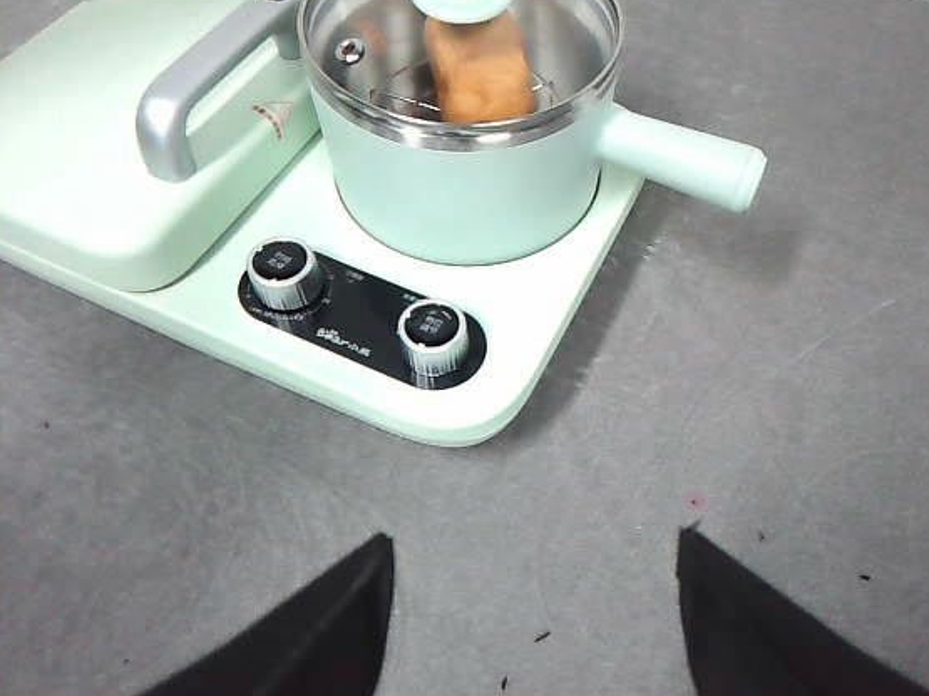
left/right distance from the fingertips to the orange-brown potato
Reply in plain English.
Around 0.026 m left.

Identify whether the knob at (283, 270) is left or right of the gripper in the image. Reply in plain English.
Left, judging by the image.

Q: lateral offset of the lid at (76, 201) from the end effector's fingertips. Reply in plain English.
0.224 m left, roughly.

Would moving the gripper 0.16 m in its pointing direction leave it still before the lid at (76, 201)? Yes or no?
Yes

Per the end effector's camera, does it need to go up or down to point at the orange-brown potato? Reply in plain English.
Up, in the image.

Give the depth of the knob at (283, 270) relative to the camera. Reply in plain English.
0.370 m, roughly.

How far is the orange-brown potato beyond where the jaws currently end, along the gripper axis? Reply in plain English.
Around 0.288 m to go.

